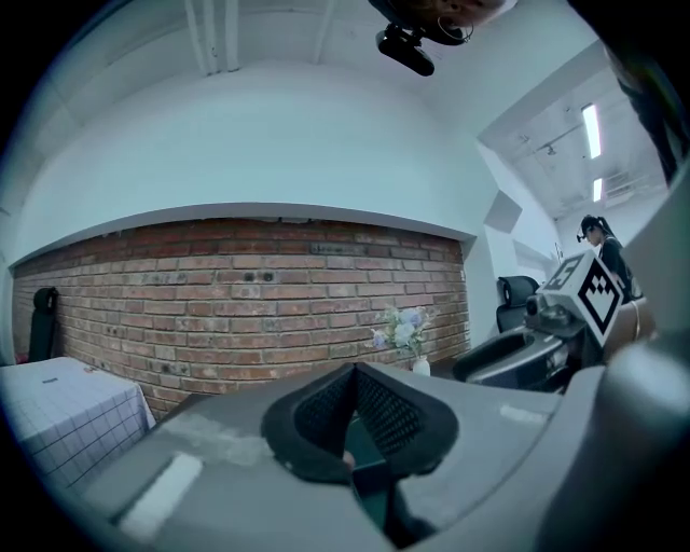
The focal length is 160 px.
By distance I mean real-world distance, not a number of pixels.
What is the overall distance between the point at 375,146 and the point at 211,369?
3.771ft

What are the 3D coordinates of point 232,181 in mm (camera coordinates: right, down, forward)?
(-395, -332, 434)

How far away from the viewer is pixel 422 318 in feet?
1.50

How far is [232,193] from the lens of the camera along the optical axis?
0.43m

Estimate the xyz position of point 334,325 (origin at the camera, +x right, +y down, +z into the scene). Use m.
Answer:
(-0.053, 0.174, 0.601)

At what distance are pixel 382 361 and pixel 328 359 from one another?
0.23 m

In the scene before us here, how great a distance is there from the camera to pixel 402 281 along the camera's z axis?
724mm

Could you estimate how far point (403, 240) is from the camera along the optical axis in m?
0.76

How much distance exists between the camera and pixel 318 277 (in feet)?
2.01

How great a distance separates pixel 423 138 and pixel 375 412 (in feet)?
4.11

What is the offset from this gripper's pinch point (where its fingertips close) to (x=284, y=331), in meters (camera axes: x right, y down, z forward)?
(-0.239, 0.134, 0.433)

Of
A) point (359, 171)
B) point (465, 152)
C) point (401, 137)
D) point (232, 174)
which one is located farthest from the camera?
point (465, 152)

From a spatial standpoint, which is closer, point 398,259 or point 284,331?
point 284,331

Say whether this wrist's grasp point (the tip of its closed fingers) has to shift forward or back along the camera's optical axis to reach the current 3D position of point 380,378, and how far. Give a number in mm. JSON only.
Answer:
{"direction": "back", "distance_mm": 26}

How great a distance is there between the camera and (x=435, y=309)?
75.8 cm

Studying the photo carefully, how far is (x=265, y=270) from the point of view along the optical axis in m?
0.56

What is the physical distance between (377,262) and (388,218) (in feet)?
0.63

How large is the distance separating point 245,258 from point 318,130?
24.79 inches

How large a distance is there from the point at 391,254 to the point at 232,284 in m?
0.67

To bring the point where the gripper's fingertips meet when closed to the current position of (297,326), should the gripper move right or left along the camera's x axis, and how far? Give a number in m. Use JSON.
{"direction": "left", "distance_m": 0.194}

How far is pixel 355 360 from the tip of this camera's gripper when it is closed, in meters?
0.56

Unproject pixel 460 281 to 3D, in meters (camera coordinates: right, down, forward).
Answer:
(0.663, 0.016, 0.854)

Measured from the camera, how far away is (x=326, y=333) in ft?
1.92

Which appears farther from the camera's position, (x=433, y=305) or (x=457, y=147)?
(x=457, y=147)

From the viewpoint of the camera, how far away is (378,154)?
630mm

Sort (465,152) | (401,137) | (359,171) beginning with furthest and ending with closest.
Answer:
(465,152) > (401,137) > (359,171)

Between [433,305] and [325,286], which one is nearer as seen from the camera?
[325,286]
